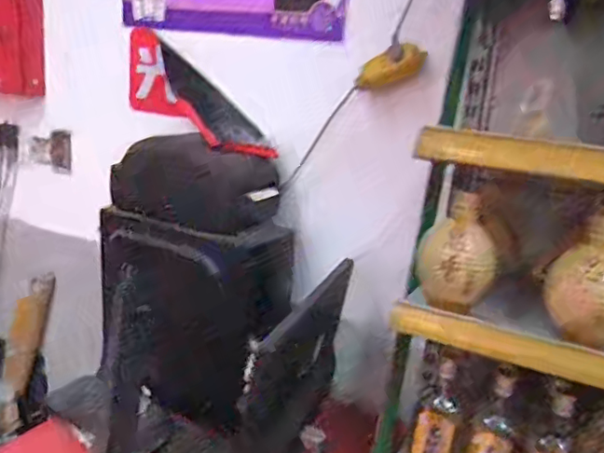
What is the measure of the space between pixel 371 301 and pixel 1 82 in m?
1.171

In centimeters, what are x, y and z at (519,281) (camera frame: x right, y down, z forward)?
(32.1, 8.0, 85.4)

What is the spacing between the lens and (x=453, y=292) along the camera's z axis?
0.788m

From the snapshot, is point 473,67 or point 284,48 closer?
point 473,67

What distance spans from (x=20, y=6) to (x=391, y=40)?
0.987 m

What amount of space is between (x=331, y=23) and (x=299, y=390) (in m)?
0.705

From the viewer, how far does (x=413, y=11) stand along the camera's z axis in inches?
40.28

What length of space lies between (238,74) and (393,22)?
39.8 cm

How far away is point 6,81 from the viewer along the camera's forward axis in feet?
5.127

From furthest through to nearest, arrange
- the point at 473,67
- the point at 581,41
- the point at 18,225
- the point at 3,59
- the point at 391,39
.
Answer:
the point at 18,225 > the point at 3,59 > the point at 391,39 > the point at 473,67 > the point at 581,41

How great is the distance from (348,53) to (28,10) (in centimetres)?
87.8

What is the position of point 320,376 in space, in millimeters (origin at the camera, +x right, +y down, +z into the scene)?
(34, 281, 1086)

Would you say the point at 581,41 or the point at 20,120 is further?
the point at 20,120

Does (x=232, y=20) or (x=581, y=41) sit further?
(x=232, y=20)

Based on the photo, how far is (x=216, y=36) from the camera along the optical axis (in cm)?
128.6

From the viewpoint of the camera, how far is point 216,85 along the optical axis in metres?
1.316

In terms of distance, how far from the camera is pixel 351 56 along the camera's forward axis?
110.0cm

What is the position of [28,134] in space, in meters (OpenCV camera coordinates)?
(-0.775, -0.260, 1.631)

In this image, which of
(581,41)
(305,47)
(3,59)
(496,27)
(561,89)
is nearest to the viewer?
(581,41)

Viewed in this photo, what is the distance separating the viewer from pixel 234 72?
129.2 cm

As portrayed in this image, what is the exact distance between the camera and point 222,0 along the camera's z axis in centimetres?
124.8

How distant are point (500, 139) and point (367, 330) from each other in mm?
535

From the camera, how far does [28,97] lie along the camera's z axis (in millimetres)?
1581
